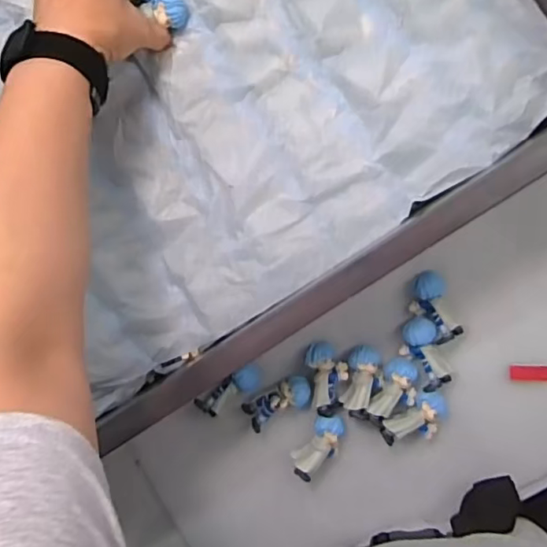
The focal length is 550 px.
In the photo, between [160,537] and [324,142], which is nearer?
[324,142]

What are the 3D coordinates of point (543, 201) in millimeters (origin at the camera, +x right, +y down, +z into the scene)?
(235, -63, 476)

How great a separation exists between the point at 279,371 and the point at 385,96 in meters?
0.253

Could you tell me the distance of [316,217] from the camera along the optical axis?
16.84 inches

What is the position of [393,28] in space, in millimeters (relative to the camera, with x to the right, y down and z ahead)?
(93, -189, 422)

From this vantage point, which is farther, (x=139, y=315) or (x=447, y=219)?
(x=139, y=315)

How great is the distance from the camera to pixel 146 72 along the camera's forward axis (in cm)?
44.6

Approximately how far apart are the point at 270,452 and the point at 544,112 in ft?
1.230

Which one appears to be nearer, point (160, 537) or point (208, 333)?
point (208, 333)

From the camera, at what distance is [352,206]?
1.405 feet

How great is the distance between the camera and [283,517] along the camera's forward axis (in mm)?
523

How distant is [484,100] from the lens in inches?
16.05

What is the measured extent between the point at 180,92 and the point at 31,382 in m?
0.266

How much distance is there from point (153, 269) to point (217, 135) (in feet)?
0.400

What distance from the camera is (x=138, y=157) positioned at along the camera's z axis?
17.87 inches

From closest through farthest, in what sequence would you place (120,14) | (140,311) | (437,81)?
(120,14) < (437,81) < (140,311)

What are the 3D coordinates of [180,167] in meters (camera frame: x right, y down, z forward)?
(-0.076, -0.086, 0.443)

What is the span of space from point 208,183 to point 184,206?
0.027 metres

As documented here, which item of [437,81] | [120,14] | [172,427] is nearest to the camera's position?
[120,14]

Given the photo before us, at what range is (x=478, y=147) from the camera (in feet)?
1.352

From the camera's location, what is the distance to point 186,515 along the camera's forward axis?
53.4cm

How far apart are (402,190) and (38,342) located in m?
0.288

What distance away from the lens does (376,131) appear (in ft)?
1.396
